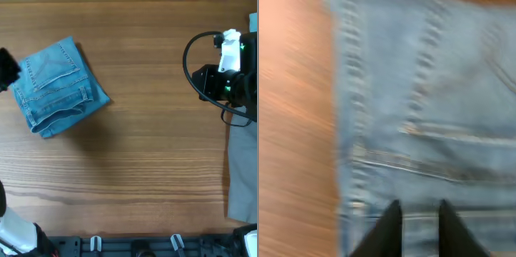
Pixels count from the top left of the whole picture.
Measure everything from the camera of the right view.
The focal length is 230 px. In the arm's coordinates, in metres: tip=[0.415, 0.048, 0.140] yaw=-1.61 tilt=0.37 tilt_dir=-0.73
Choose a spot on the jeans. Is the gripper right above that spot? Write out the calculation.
Jeans: pixel (451, 107)
Spot straight below the gripper: (385, 136)
Gap right in the image ≈ 0.072 m
Gap up in the image ≈ 0.030 m
Image right, in the arm's axes = (cos(yaw), sin(yaw)) = (cos(-1.61), sin(-1.61)) = (-0.039, -0.999)
Image up, in the arm's axes = (-sin(yaw), cos(yaw)) = (0.999, -0.039)
Move = gap right * image right + gap up * image up = 0.072 * (-0.039, -0.999) + 0.030 * (0.999, -0.039) = (0.027, -0.073) m
New position = tip + move = (0.415, 0.048) + (0.027, -0.073) = (0.442, -0.025) m
Length of the move = sqrt(0.027^2 + (-0.073)^2) = 0.078 m
Lined up (within 0.02 m)? 0.078 >= 0.02, so no
